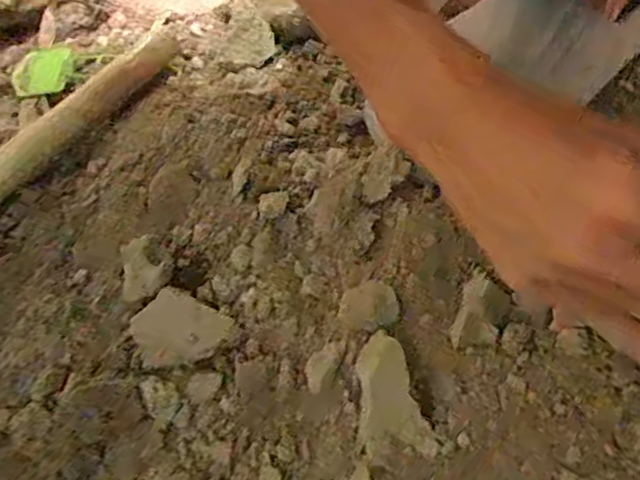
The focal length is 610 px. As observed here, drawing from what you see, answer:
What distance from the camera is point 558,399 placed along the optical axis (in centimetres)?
30.6

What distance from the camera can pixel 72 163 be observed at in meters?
0.451

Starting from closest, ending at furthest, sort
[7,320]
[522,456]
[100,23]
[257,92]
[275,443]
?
[522,456]
[275,443]
[7,320]
[257,92]
[100,23]

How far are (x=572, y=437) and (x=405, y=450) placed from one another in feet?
0.270

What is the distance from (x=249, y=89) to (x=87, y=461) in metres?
0.267

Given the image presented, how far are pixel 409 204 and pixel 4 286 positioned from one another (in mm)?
257

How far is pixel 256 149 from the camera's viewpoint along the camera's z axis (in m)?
0.402

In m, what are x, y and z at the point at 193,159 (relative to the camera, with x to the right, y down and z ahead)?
(-0.085, -0.055, 0.418)

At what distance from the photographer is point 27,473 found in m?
0.364

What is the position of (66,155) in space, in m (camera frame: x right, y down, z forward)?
(-0.181, -0.062, 0.450)

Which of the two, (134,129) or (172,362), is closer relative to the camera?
(172,362)

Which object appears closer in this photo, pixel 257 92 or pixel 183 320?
pixel 183 320

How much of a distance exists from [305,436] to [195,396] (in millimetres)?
67

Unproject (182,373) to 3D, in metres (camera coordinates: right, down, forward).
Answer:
(-0.076, 0.074, 0.363)

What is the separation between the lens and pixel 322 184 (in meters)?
0.379

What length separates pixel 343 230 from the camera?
360 mm

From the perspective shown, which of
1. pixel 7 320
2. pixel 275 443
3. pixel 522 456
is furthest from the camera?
pixel 7 320

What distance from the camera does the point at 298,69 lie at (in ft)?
1.608

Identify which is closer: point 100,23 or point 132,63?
point 132,63

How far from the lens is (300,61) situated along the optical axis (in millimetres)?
496

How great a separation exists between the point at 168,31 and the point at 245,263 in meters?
0.283

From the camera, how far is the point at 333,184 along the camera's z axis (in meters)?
0.373

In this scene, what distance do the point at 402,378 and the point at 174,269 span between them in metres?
0.150
